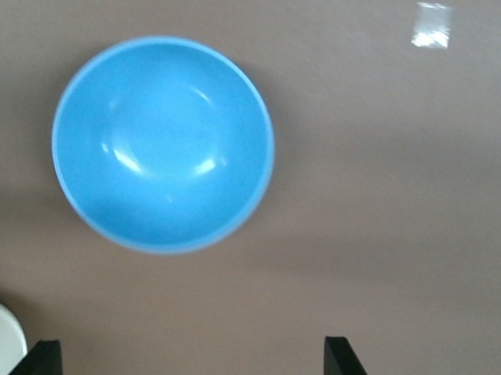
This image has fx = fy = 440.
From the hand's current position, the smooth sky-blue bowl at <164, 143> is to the left.
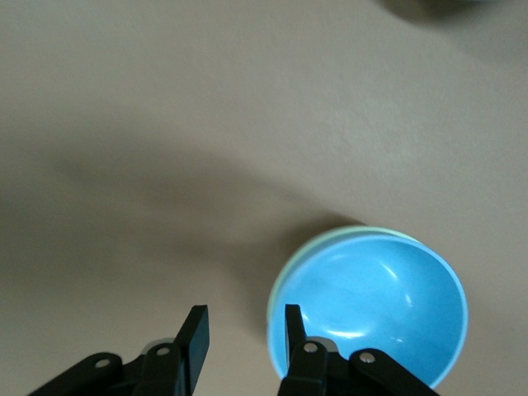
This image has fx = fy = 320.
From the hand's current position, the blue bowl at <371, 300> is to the right.
